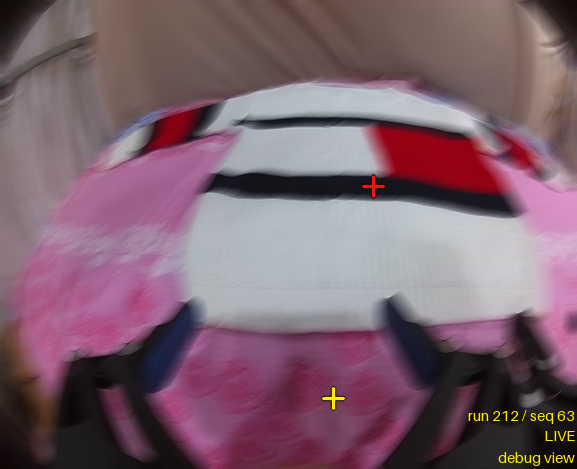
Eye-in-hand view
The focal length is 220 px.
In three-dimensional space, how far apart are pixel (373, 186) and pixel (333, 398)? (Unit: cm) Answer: 20.6
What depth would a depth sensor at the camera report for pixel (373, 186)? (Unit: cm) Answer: 22.5
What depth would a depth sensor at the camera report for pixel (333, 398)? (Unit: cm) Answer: 11.3
